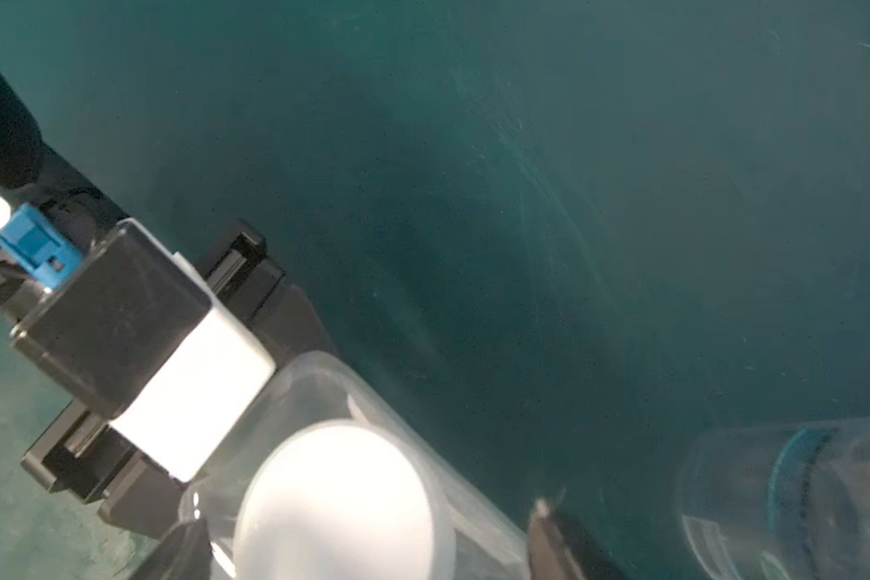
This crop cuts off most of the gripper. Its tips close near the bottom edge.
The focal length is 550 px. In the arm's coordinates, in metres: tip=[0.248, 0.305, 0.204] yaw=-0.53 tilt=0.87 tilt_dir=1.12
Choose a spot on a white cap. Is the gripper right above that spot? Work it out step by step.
White cap: pixel (339, 559)
Spot straight below the gripper: (364, 555)
Offset right in the image ≈ -0.003 m
Offset up in the image ≈ -0.001 m
Image right, in the arm's axes = (cos(yaw), sin(yaw)) = (cos(-0.53), sin(-0.53)) = (0.863, -0.506)
Image up, in the arm's axes = (-sin(yaw), cos(yaw)) = (0.506, 0.863)
Move = offset right · image right + offset up · image up = -0.003 · (0.863, -0.506) + (-0.001) · (0.506, 0.863) = (-0.003, 0.001) m
Goal = tip + move = (0.248, 0.305) + (-0.003, 0.001) = (0.245, 0.306) m
Distance to move = √((-0.003)² + 0.001²) = 0.003 m
Lined up (within 0.02 m)? 0.003 < 0.02, so yes
